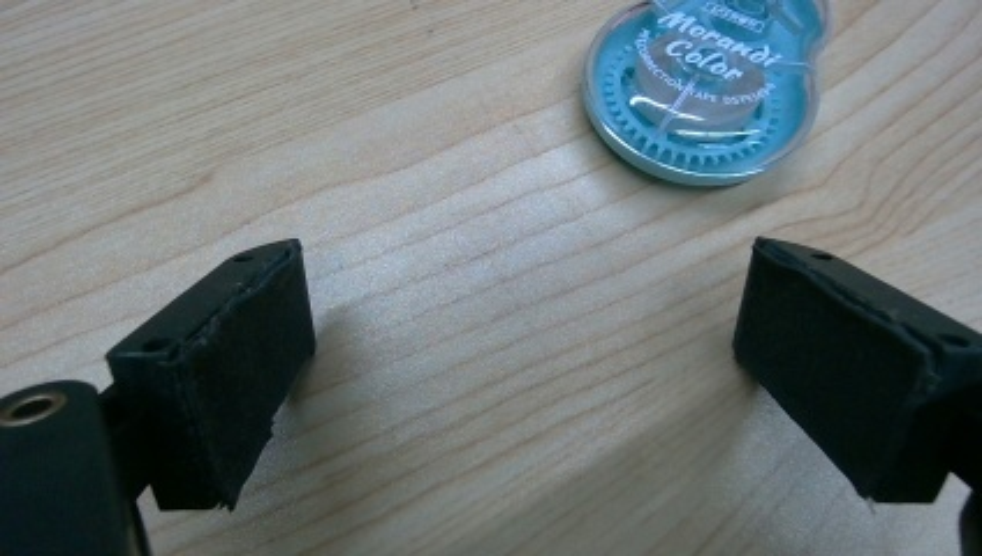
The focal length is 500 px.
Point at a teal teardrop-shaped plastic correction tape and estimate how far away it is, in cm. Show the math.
Pixel: (700, 89)
Edge pixels: (584, 92), (816, 92)
Span in pixels = 816 − 584 = 232 px
Actual span ≈ 5.1 cm
Depth = focal length × actual span ÷ span in pixels = 500 × 5.1 ÷ 232 = 11.0 cm
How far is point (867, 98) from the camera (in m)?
0.12
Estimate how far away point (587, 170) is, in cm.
11.3
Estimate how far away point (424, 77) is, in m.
0.12
